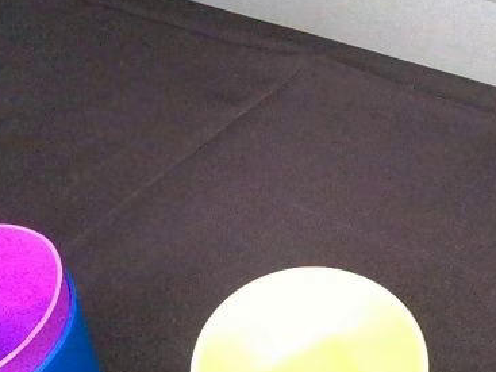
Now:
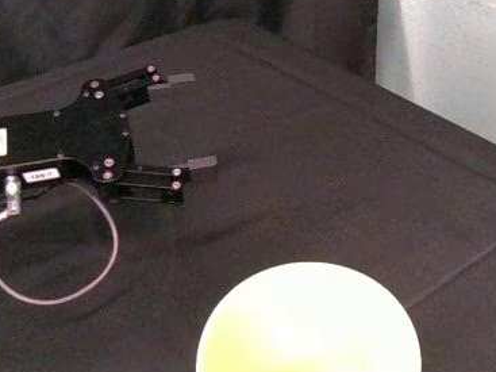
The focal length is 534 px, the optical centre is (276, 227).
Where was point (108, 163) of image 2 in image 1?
out of view
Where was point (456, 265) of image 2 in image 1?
[220, 124]
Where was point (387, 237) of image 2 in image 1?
[148, 113]
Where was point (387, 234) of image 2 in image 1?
[148, 110]
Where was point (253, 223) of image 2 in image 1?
out of view
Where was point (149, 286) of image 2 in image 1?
out of view
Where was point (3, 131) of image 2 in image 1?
out of view
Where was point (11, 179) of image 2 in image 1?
out of view
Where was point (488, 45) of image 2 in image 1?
out of view
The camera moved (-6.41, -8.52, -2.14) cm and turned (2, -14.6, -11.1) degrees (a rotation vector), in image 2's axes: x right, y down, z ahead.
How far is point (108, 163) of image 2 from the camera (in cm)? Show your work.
Match in image 1: out of view, so can't triangulate
Depth by eye ≈ 33.1 cm
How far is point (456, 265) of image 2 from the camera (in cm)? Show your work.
Match in image 1: (220, 124)
Lens distortion: small
Without the rotation = (220, 124) rotated by (-2, 14.6, 11.1) degrees = (375, 147)
Parallax in y = 147 - 265 = -118 px
Pixels from centre = 147 - 227 = -80 px
Depth = (focal length × move down - pixels from centre × move ahead) / parallax = (534 × (-8.52) - (-80) × (-2.14)) / (-118) = (-4549.68 - 171.2) / (-118) = -4720.88 / (-118) = 40.0 cm
